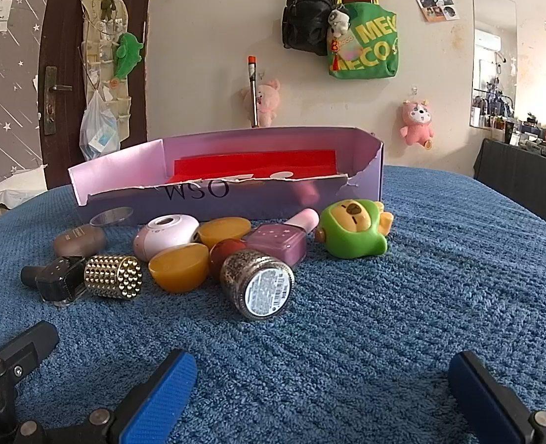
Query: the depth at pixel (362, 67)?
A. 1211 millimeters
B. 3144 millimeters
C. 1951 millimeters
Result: A
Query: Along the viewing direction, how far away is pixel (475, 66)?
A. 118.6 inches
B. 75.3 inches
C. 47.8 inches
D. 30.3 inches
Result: C
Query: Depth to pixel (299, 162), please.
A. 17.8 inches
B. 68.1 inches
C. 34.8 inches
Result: A
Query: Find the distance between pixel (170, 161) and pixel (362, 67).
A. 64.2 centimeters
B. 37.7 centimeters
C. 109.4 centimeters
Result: C
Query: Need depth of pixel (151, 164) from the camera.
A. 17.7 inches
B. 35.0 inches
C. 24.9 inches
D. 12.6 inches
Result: A
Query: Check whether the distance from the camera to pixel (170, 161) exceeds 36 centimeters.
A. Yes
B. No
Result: A
